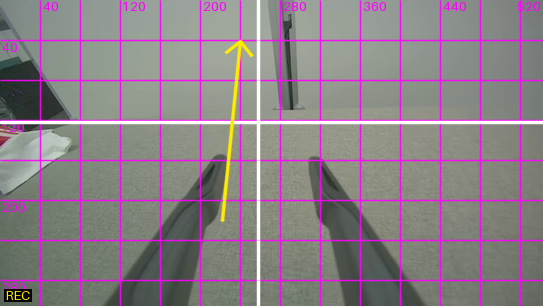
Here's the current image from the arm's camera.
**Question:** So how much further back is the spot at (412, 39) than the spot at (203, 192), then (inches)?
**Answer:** 17.0

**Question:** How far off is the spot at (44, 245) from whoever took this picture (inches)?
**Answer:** 7.7

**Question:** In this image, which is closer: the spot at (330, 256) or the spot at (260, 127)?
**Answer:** spot at (330, 256)

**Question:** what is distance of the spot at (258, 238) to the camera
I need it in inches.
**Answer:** 6.9

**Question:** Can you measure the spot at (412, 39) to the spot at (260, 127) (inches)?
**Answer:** 18.9

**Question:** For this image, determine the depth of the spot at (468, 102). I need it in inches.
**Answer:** 22.2

